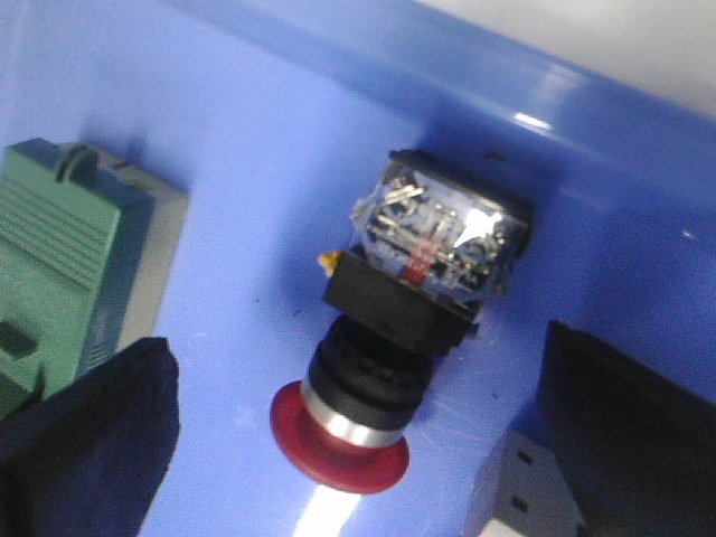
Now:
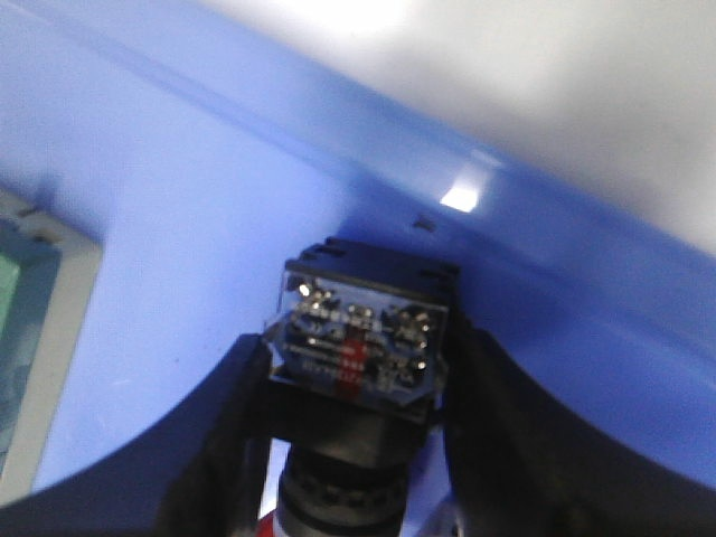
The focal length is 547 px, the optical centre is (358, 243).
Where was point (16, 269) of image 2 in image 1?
[117, 212]
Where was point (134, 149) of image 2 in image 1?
[217, 102]
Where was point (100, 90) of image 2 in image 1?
[184, 47]
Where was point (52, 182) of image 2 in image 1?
[140, 138]
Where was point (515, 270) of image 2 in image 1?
[587, 197]
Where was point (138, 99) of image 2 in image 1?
[220, 53]
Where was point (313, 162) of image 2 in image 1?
[388, 104]
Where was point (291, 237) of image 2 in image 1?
[366, 178]
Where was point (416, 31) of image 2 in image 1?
out of view
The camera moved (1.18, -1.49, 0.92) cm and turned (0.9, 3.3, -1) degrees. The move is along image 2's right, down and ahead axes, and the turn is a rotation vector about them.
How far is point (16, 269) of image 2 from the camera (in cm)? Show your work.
Same point in image 1: (117, 212)
Lens distortion: small
Without the rotation = (117, 212) rotated by (-0.9, -3.3, 1) degrees = (79, 215)
Parallax in x = 79 - 16 = 63 px
Pixels from centre = 79 - 358 = -279 px
Depth = (focal length * move right - pixels from centre * move ahead) / parallax = (547 * 1.18 - (-279) * 0.92) / 63 = (645.46 - (-256.68)) / 63 = 902.14 / 63 = 14.3 cm
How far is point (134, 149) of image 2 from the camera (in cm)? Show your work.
Same point in image 1: (217, 102)
Lens distortion: small
Without the rotation = (217, 102) rotated by (-0.9, -3.3, 1) degrees = (186, 106)
Parallax in x = 186 - 134 = 52 px
Pixels from centre = 186 - 358 = -172 px
Depth = (focal length * move right - pixels from centre * move ahead) / parallax = (547 * 1.18 - (-172) * 0.92) / 52 = (645.46 - (-158.24)) / 52 = 803.7 / 52 = 15.5 cm
